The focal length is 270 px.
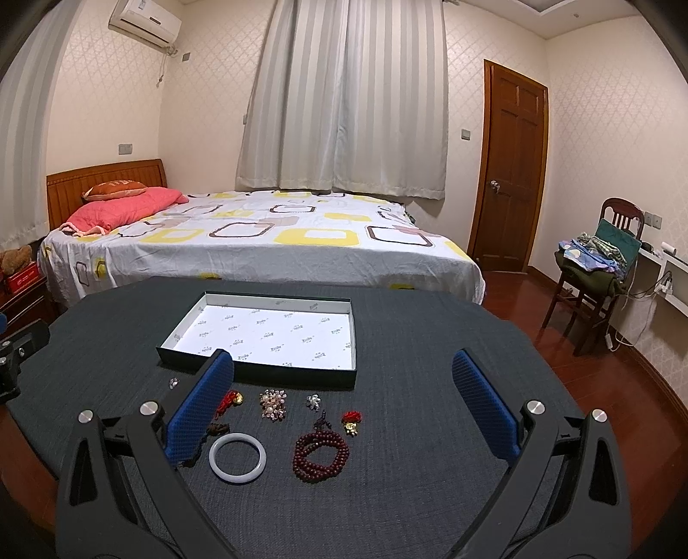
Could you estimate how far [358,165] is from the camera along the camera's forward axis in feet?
6.174

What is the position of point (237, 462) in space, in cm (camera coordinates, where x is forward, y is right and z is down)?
(23.2, -12.2, 21.3)

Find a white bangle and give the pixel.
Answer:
[238,458]

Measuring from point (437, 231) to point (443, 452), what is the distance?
2.123 m

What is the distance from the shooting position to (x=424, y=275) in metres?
0.747

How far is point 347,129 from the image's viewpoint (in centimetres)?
179.0

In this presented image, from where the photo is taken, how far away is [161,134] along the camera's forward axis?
5.762 feet

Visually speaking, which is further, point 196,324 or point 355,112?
point 355,112

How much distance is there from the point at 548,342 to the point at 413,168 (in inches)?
62.98

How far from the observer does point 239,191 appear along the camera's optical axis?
6.601ft

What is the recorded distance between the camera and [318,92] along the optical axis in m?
1.669

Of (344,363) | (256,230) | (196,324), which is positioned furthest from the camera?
(256,230)

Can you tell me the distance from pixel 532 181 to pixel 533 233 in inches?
21.18

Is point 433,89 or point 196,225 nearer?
point 196,225

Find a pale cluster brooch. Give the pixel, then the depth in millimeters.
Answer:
[272,404], 309 millimeters

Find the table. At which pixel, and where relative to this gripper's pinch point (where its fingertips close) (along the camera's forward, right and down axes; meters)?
(430, 335), offset (0.373, 0.173, 0.080)

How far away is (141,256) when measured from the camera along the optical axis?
726 mm

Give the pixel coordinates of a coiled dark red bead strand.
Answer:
(320, 456)

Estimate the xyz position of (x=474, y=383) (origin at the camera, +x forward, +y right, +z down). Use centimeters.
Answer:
(8.8, 5.1, 4.1)

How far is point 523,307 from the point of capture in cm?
167.7

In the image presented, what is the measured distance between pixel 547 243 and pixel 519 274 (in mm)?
460

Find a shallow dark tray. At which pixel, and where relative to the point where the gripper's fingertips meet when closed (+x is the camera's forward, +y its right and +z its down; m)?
[253, 378], offset (0.230, -0.135, 0.114)
